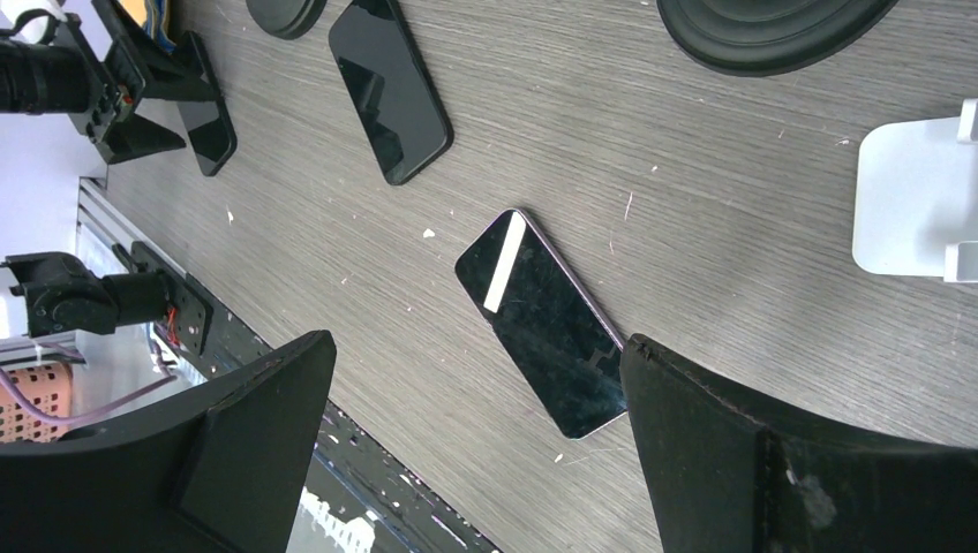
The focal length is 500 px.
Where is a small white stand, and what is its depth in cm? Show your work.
Position in the image: (915, 230)
Edge pixels: (915, 122), (915, 274)
Span in the image = 274 - 122 = 152 px
Real span: about 6.5 cm
Depth = focal length * real span / span in the image = 500 * 6.5 / 152 = 21.4 cm
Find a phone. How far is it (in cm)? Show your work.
Position in the image: (558, 336)
Edge pixels: (486, 229), (613, 418)
Span in the image = sqrt((613 - 486)^2 + (418 - 229)^2) = 228 px
Real span: about 14.6 cm
Depth = focal length * real span / span in the image = 500 * 14.6 / 228 = 32.0 cm
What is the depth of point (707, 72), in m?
0.260
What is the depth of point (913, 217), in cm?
21.2
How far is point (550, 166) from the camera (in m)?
0.317
